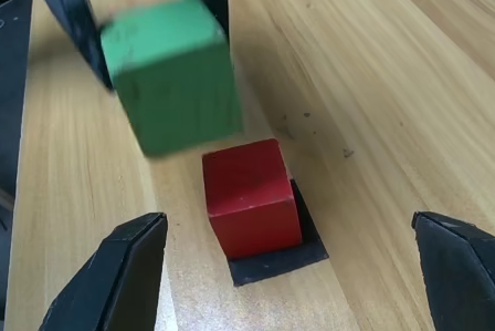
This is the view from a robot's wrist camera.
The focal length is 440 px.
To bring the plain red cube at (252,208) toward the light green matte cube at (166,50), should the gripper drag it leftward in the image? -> Yes
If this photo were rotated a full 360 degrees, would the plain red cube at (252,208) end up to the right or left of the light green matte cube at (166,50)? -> Right
